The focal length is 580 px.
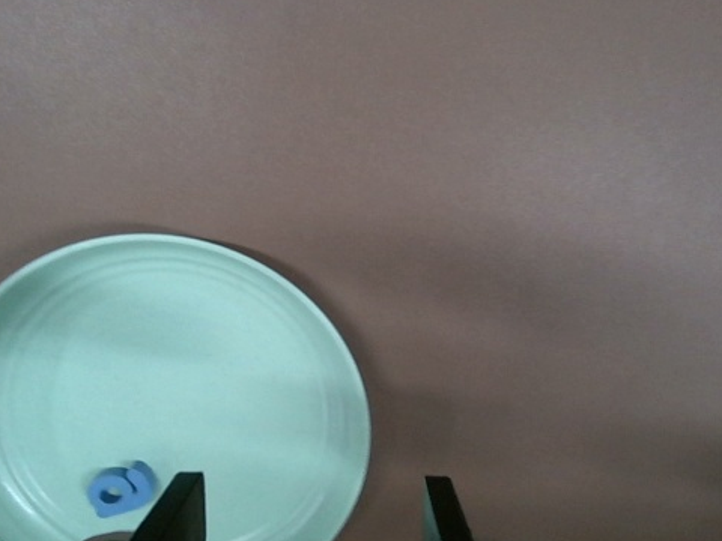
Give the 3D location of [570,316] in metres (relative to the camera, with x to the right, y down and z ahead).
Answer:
(0.111, 0.025, 0.310)

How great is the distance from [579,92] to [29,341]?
0.29 meters

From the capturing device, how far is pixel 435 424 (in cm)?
31.4

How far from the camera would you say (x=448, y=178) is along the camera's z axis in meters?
0.29

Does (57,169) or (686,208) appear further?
(686,208)

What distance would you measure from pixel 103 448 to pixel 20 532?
0.06 metres

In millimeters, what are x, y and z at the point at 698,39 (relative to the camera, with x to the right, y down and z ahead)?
(162, -111, 287)

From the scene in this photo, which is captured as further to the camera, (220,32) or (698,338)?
(698,338)

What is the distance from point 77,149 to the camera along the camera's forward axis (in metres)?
0.27

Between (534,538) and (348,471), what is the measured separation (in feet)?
0.43

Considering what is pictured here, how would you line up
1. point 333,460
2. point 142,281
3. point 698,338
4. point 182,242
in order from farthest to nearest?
point 698,338, point 333,460, point 142,281, point 182,242

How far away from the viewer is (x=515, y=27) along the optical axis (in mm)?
276

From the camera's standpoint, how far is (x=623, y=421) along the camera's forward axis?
1.073 feet

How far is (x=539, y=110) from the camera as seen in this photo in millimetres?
285

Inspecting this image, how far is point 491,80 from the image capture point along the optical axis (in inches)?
11.02

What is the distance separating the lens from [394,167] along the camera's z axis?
283 millimetres

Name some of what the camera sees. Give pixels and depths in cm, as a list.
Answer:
- blue rounded letter [121,492]: 29.2 cm

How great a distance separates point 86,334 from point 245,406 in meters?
0.09
